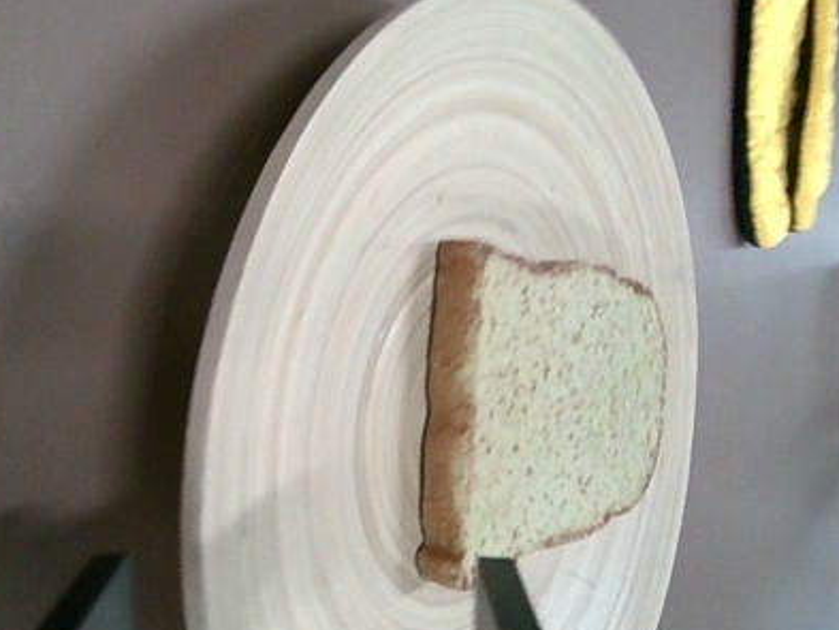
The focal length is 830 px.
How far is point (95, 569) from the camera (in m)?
0.15
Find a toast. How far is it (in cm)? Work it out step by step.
Pixel: (553, 398)
Edges: (535, 552), (552, 262)
Size in the image = sqrt((552 - 535)^2 + (552 - 262)^2) = 290 px
Actual size: about 10.3 cm
Distance from the camera = focal length * actual size / size in the image = 830 * 10.3 / 290 = 29.5 cm
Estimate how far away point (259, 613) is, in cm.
19.7
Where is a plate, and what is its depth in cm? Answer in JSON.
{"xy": [306, 430], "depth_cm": 21.3}
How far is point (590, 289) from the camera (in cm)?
31.2
